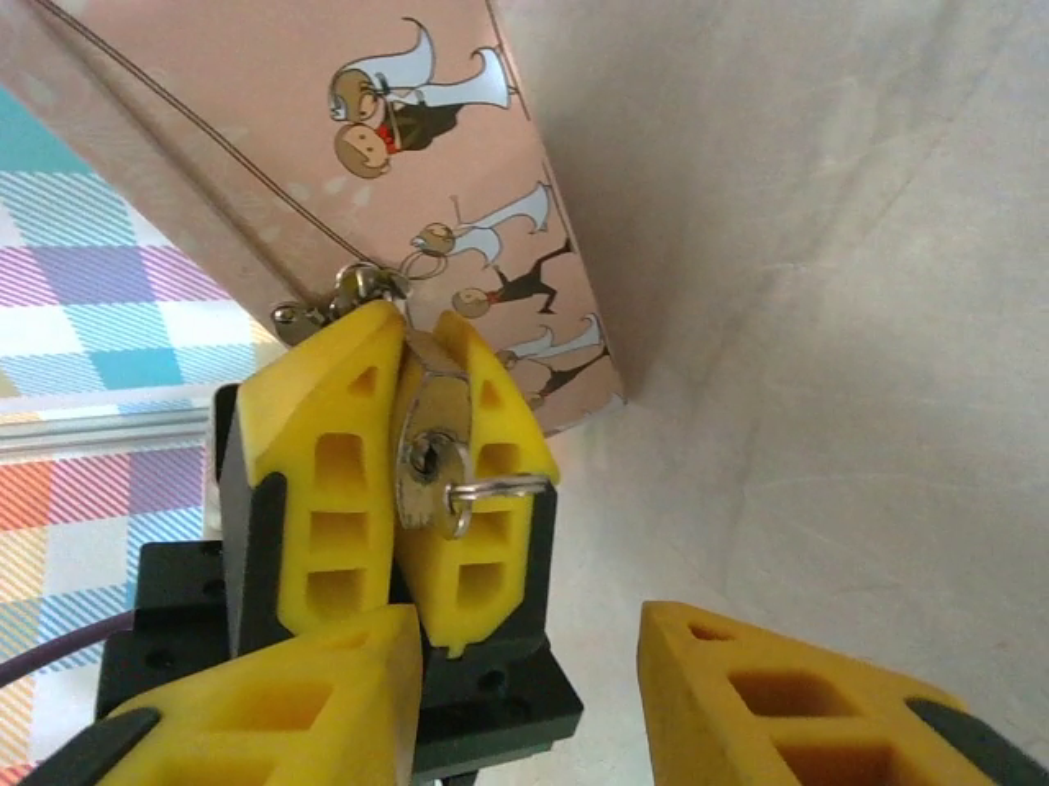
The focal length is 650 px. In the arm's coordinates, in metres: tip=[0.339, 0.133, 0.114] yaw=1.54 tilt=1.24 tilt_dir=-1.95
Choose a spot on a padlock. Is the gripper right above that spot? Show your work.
Padlock: pixel (431, 418)
Spot straight below the gripper: (1013, 542)
Offset right in the image ≈ -0.026 m
Offset up in the image ≈ 0.029 m
Image right, in the arm's axes = (cos(yaw), sin(yaw)) = (cos(1.54), sin(1.54)) = (0.031, 1.000)
Image up, in the arm's axes = (-sin(yaw), cos(yaw)) = (-1.000, 0.031)
Move = offset right × image right + offset up × image up = -0.026 × (0.031, 1.000) + 0.029 × (-1.000, 0.031) = (-0.030, -0.025) m
Target = tip + move = (0.339, 0.133) + (-0.030, -0.025) = (0.309, 0.108) m
Distance to move = √((-0.030)² + (-0.025)²) = 0.039 m
Lined up (within 0.02 m)? 0.039 ≥ 0.02, so no
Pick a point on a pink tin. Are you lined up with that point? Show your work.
Pink tin: pixel (328, 97)
Spot straight below the gripper: (1013, 542)
Offset right in the image ≈ -0.057 m
Offset up in the image ≈ 0.090 m
Image right, in the arm's axes = (cos(yaw), sin(yaw)) = (cos(1.54), sin(1.54)) = (0.031, 1.000)
Image up, in the arm's axes = (-sin(yaw), cos(yaw)) = (-1.000, 0.031)
Move = offset right × image right + offset up × image up = -0.057 × (0.031, 1.000) + 0.090 × (-1.000, 0.031) = (-0.092, -0.054) m
Target = tip + move = (0.339, 0.133) + (-0.092, -0.054) = (0.247, 0.079) m
Distance to move = √((-0.092)² + (-0.054)²) = 0.107 m
Lined up (within 0.02 m)? 0.107 ≥ 0.02, so no
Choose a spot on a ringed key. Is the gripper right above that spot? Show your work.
Ringed key: pixel (449, 511)
Spot straight below the gripper: (1013, 542)
Offset right in the image ≈ -0.024 m
Offset up in the image ≈ 0.012 m
Image right, in the arm's axes = (cos(yaw), sin(yaw)) = (cos(1.54), sin(1.54)) = (0.031, 1.000)
Image up, in the arm's axes = (-sin(yaw), cos(yaw)) = (-1.000, 0.031)
Move = offset right × image right + offset up × image up = -0.024 × (0.031, 1.000) + 0.012 × (-1.000, 0.031) = (-0.013, -0.024) m
Target = tip + move = (0.339, 0.133) + (-0.013, -0.024) = (0.326, 0.109) m
Distance to move = √((-0.013)² + (-0.024)²) = 0.027 m
Lined up (within 0.02 m)? 0.027 ≥ 0.02, so no
